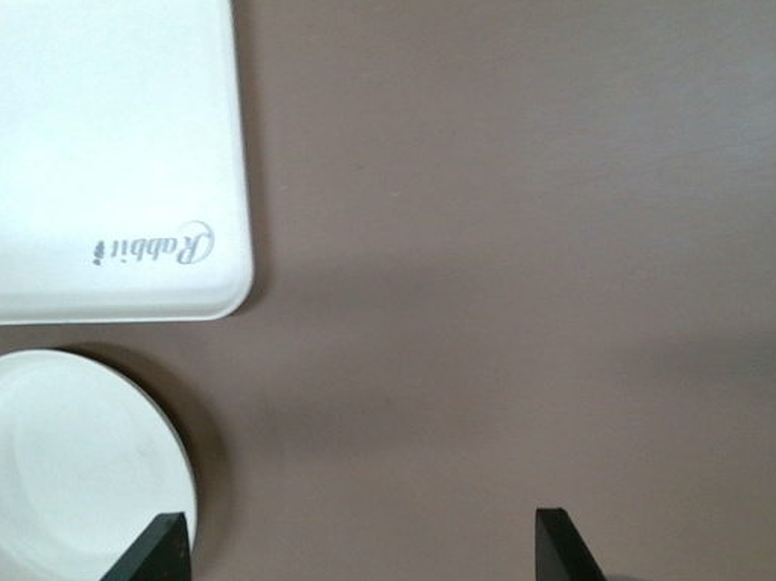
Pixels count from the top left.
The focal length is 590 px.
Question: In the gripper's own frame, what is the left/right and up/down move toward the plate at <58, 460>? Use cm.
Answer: It's 22.7 cm left and 7.6 cm down.

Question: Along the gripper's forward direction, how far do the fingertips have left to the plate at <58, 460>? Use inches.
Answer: 9.4 in along the approach axis.

